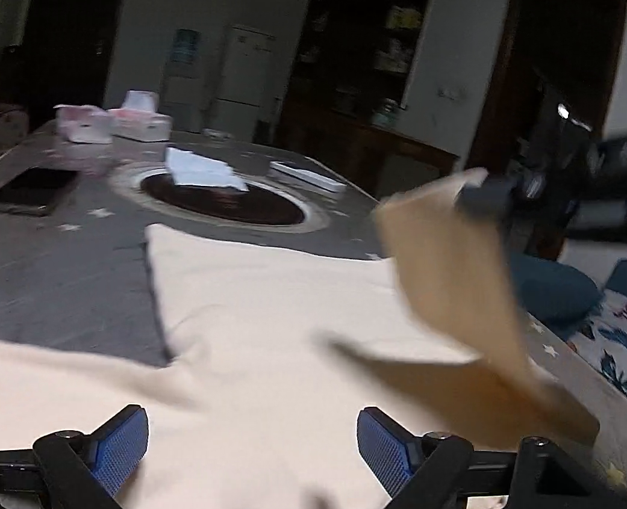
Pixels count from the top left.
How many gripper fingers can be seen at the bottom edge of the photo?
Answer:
There are two gripper fingers.
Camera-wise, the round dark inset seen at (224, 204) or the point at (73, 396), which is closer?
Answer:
the point at (73, 396)
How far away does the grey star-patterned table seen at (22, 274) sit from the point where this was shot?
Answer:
approx. 277 millimeters
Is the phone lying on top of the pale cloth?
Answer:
No, it isn't.
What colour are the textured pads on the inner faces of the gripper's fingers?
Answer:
Blue
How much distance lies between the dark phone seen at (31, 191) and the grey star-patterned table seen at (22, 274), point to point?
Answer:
approx. 192 millimeters
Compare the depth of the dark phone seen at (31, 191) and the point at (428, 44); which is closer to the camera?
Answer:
the dark phone seen at (31, 191)
